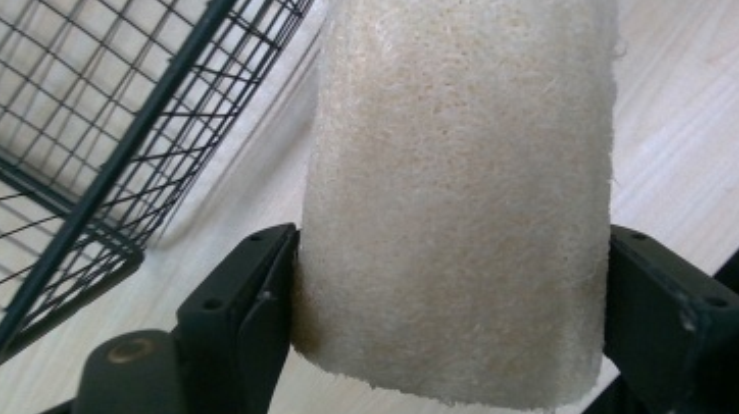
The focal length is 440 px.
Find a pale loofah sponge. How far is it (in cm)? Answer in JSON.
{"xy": [452, 266], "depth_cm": 7.1}
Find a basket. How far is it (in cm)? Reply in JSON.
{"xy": [119, 66], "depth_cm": 15.9}
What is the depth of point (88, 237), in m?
0.17
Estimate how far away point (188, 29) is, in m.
0.16
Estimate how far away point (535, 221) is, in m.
0.07
